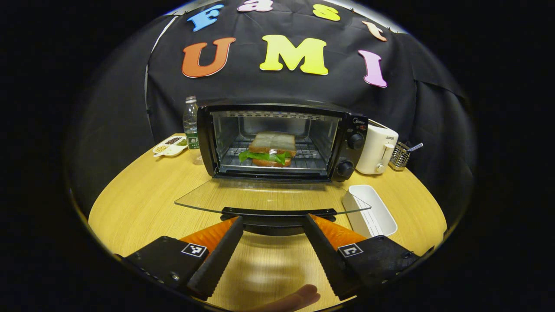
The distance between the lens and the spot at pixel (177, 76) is four hundred sixty-three millimetres.
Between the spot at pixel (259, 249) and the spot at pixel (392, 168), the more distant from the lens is the spot at pixel (392, 168).
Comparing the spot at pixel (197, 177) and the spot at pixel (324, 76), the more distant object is the spot at pixel (324, 76).
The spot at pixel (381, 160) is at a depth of two hundred ninety-nine millimetres.
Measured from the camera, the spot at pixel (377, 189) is two hundred eighty-seven millimetres away.
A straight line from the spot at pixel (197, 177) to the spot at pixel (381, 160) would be four hundred eighty-eight millimetres long.
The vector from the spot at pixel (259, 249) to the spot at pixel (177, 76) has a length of eight hundred seventy-five millimetres.
